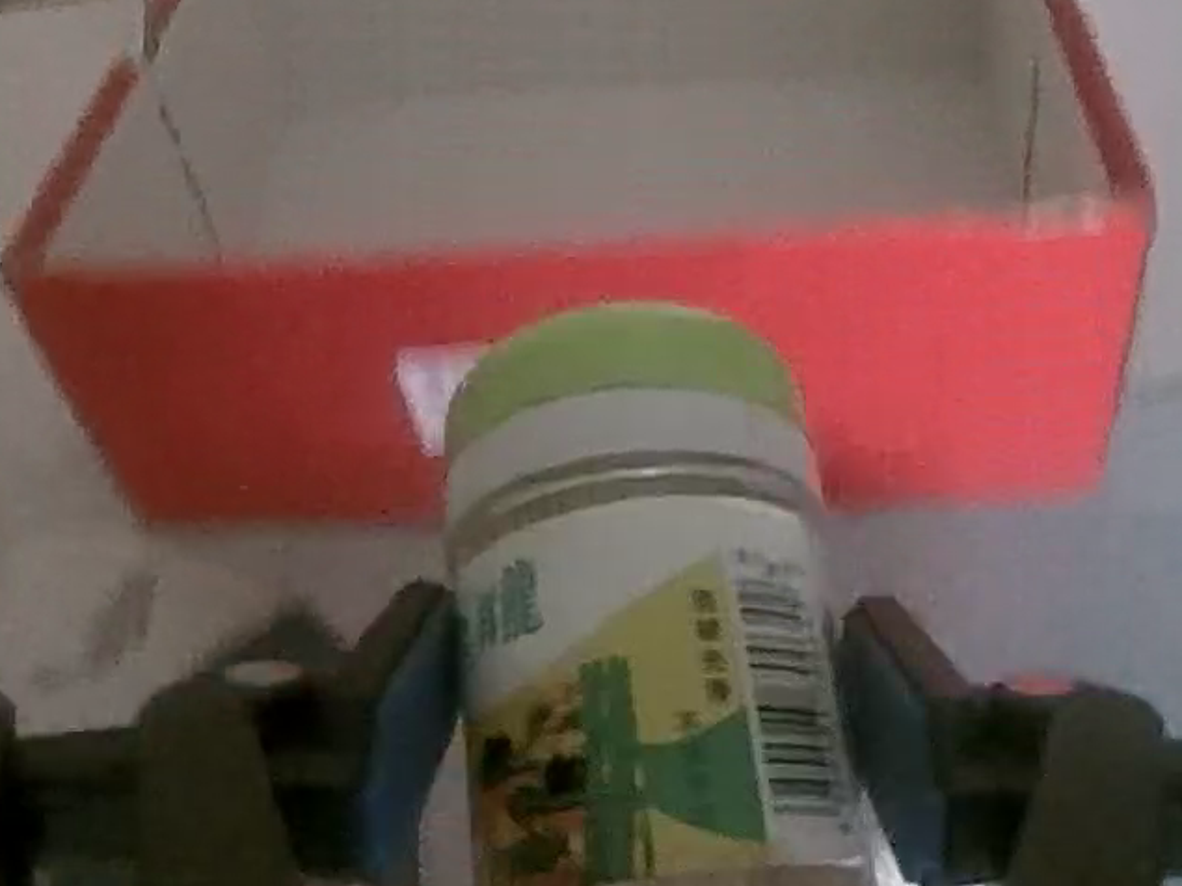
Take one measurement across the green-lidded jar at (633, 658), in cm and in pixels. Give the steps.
Real span ~ 3.7 cm
Endpoints: (463, 672), (829, 642)
Span in pixels = sqrt((829 - 463)**2 + (672 - 642)**2) = 367 px
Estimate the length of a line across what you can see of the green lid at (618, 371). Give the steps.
Real span ~ 3.7 cm
Endpoints: (461, 386), (778, 357)
Span in pixels = sqrt((778 - 461)**2 + (386 - 357)**2) = 318 px
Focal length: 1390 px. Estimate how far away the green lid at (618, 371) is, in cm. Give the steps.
Distance = focal length * real span / span in pixels = 1390 * 3.7 / 318 = 16.2 cm
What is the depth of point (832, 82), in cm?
49.7
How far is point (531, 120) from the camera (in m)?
0.500
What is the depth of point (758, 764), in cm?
12.4
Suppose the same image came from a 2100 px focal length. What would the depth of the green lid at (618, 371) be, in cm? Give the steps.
Distance = focal length * real span / span in pixels = 2100 * 3.7 / 318 = 24.4 cm
